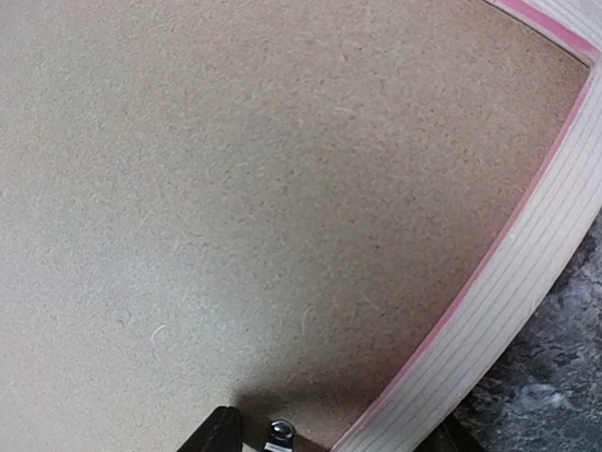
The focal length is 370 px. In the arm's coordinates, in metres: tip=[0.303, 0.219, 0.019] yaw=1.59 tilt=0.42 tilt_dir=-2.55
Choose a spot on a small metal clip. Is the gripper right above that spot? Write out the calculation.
Small metal clip: at (278, 448)
Going straight down, the gripper lands at: (330, 423)
Gap right in the picture ≈ -0.014 m
Gap up in the picture ≈ -0.009 m
Picture right, in the arm's axes = (cos(yaw), sin(yaw)) = (cos(1.59), sin(1.59)) = (-0.019, 1.000)
Picture up, in the arm's axes = (-sin(yaw), cos(yaw)) = (-1.000, -0.019)
Move = gap right × picture right + gap up × picture up = -0.014 × (-0.019, 1.000) + (-0.009) × (-1.000, -0.019) = (0.009, -0.014) m
New position = tip + move = (0.303, 0.219) + (0.009, -0.014) = (0.312, 0.205) m
Length of the move = √(0.009² + (-0.014)²) = 0.017 m
Lined up (within 0.02 m)? 0.017 < 0.02, so yes
